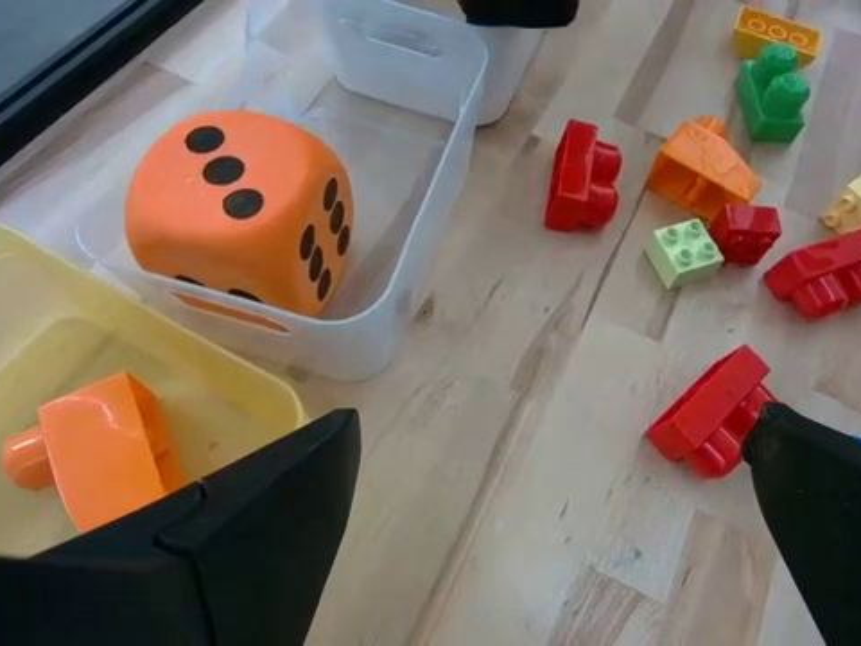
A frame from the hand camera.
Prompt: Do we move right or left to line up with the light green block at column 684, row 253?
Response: Going by the photo, right.

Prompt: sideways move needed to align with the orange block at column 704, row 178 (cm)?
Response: 11.3 cm right.

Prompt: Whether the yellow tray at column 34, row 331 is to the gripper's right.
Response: no

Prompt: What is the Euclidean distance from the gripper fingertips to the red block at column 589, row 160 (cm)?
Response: Something like 27.1 cm.

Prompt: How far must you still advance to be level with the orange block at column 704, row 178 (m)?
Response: It's 0.266 m.

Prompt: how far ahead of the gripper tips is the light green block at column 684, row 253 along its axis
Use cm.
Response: I'd say 23.4 cm.

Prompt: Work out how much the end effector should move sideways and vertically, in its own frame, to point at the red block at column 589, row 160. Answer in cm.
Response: To line the gripper up with the red block at column 589, row 160 in its own frame, it should move 4.2 cm right and 3.1 cm up.

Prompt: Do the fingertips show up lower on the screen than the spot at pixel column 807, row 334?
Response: Yes.

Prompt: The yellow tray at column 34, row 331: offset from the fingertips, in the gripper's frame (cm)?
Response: The gripper should go 25.6 cm left, 4.9 cm down and 18.7 cm forward.

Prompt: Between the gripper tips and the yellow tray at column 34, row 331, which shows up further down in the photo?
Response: The gripper tips are further down in the photo.

